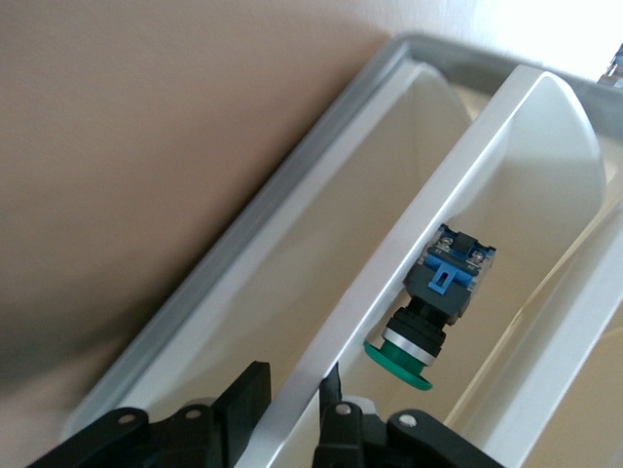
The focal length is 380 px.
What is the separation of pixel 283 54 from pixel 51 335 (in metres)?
0.149

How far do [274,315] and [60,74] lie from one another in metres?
0.154

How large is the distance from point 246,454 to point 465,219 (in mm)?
164

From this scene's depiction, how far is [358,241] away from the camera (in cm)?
24.9

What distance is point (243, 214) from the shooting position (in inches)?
7.47

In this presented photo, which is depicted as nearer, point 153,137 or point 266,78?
point 153,137

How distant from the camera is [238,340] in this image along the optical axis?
20.4 cm

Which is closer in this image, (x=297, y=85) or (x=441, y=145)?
(x=297, y=85)

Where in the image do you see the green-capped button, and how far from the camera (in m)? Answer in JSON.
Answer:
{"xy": [428, 318], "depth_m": 0.162}

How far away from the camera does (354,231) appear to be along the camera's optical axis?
24.0cm

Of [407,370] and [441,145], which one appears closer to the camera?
[407,370]

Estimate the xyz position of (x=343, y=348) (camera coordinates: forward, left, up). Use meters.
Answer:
(0.139, -0.011, -0.041)

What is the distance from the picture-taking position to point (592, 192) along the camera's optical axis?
0.215 m

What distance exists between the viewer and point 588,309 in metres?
0.142

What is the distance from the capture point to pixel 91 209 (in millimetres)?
133

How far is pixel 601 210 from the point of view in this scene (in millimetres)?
218

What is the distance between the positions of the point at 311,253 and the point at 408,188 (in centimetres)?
9.4

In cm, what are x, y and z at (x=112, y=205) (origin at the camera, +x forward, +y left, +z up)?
(13.8, 7.5, 1.2)
